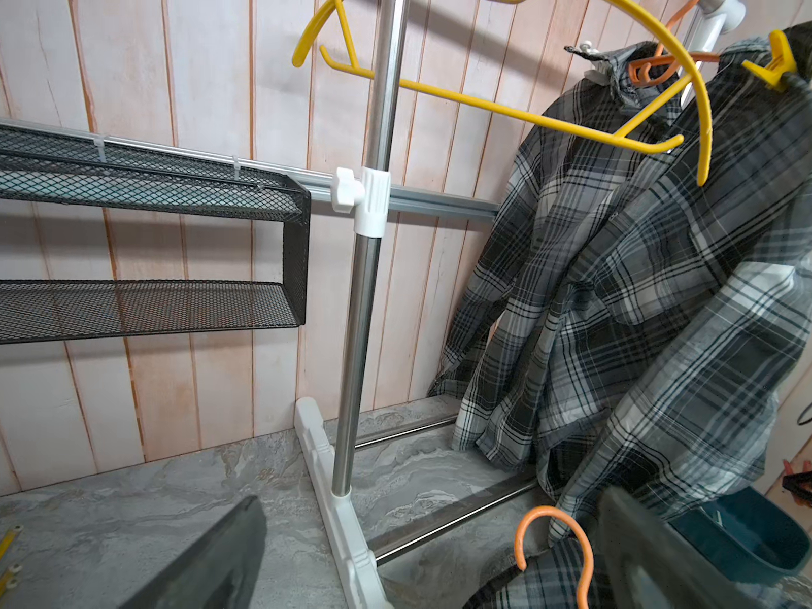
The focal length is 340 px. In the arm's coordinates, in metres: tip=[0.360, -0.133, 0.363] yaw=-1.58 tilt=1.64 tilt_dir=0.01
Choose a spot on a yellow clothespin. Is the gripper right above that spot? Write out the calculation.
Yellow clothespin: at (774, 69)
Where the gripper would land: below the image
Gap right in the image ≈ 0.234 m
Gap up in the image ≈ 0.244 m
Image right, in the arm's axes = (cos(yaw), sin(yaw)) = (cos(-1.58), sin(-1.58)) = (-0.009, -1.000)
Image up, in the arm's axes = (-sin(yaw), cos(yaw)) = (1.000, -0.009)
Move = gap right × image right + gap up × image up = 0.234 × (-0.009, -1.000) + 0.244 × (1.000, -0.009) = (0.242, -0.236) m
New position = tip + move = (0.360, -0.133) + (0.242, -0.236) = (0.602, -0.369) m
Length of the move = √(0.242² + (-0.236)²) = 0.338 m
Lined up (within 0.02 m)? 0.338 ≥ 0.02, so no
